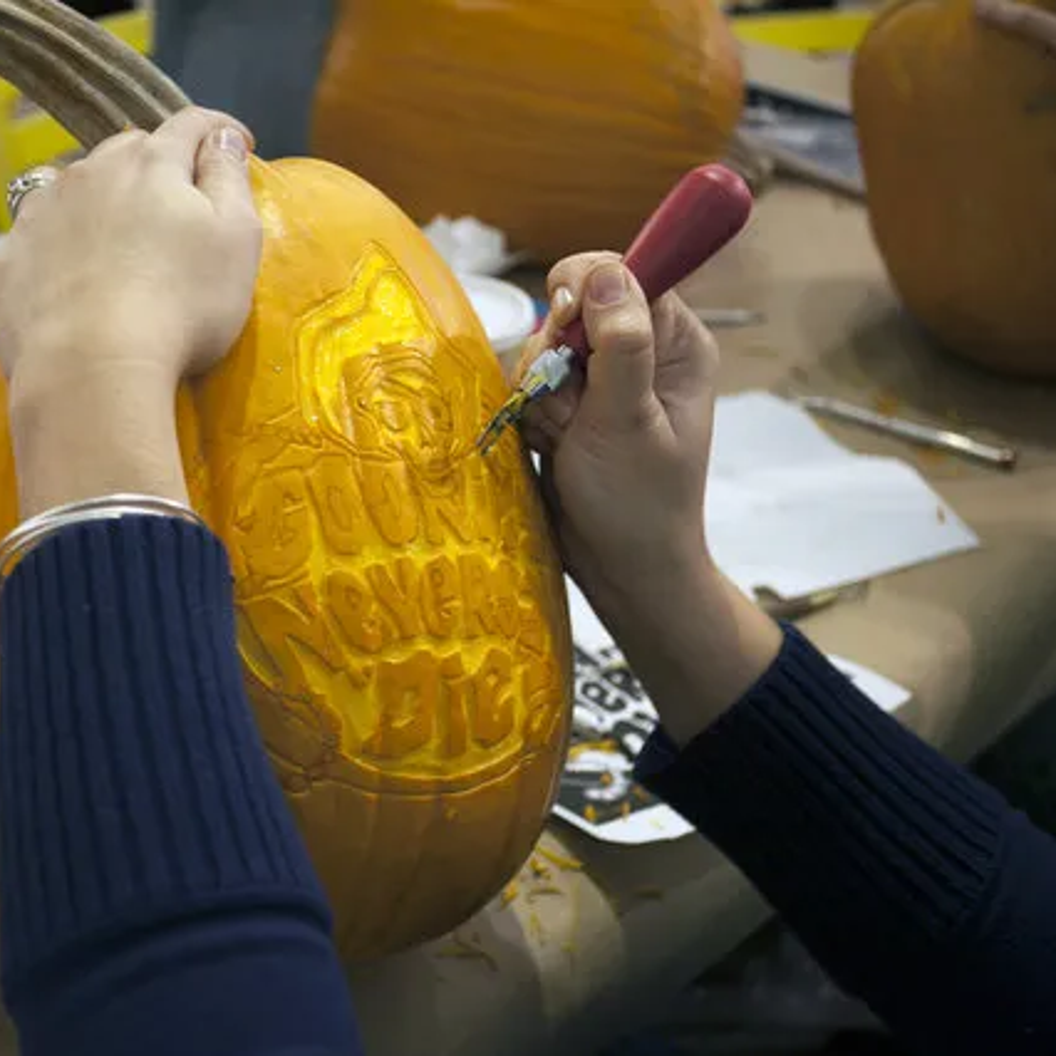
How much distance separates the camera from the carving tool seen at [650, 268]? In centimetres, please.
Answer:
Approx. 78.7 centimetres
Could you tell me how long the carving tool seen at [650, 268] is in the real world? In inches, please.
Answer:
Approx. 5.5 inches
